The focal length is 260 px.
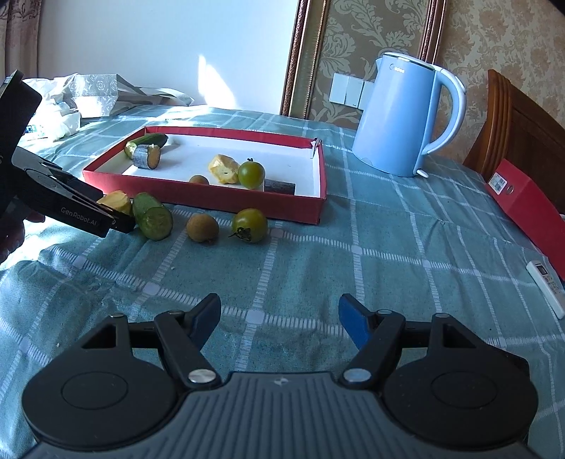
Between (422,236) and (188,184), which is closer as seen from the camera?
(188,184)

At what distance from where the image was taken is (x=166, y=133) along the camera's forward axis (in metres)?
0.422

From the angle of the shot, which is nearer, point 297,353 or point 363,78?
point 297,353

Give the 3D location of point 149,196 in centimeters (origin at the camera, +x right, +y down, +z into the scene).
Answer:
(-13.9, -4.1, 25.4)

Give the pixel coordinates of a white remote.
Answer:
(546,282)

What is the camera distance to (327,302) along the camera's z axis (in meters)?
0.220

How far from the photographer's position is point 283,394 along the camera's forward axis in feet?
0.166

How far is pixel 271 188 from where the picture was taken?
0.283 meters

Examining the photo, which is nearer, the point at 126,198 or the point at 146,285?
the point at 146,285

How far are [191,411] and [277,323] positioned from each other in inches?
6.20

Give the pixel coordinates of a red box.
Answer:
(526,208)

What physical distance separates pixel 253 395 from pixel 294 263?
202mm

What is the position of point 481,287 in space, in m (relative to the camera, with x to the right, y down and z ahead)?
(0.254, 0.066, 0.258)

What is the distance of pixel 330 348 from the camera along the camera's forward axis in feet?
0.603

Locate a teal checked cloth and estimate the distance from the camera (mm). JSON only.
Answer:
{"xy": [353, 247], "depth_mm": 283}

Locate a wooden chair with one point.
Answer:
(512, 117)

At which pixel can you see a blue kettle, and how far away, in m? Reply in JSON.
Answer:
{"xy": [399, 120], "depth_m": 0.419}

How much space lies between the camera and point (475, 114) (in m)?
0.652

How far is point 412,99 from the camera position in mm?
387

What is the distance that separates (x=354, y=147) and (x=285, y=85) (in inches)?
12.35

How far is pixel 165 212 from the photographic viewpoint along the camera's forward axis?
240 mm

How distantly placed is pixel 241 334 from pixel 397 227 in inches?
9.71
